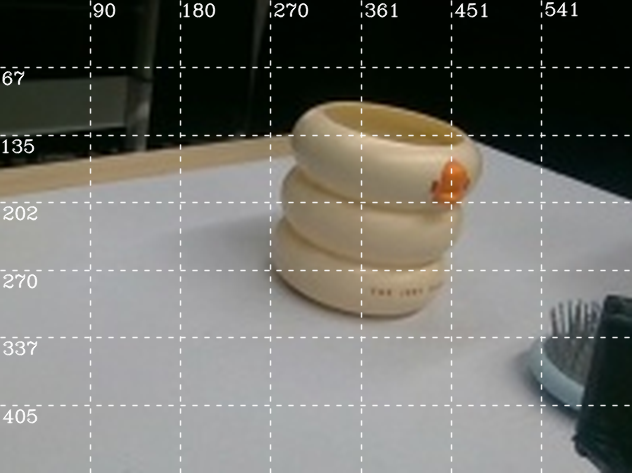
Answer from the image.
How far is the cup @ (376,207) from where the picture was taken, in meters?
0.368 m.

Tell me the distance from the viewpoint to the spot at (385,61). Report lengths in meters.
1.702 m.

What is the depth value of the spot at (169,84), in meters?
2.376 m.

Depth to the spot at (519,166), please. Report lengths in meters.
0.756 m.

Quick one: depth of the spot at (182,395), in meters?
0.299 m.

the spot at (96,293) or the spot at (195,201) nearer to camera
The spot at (96,293).

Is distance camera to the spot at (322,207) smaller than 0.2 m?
No.

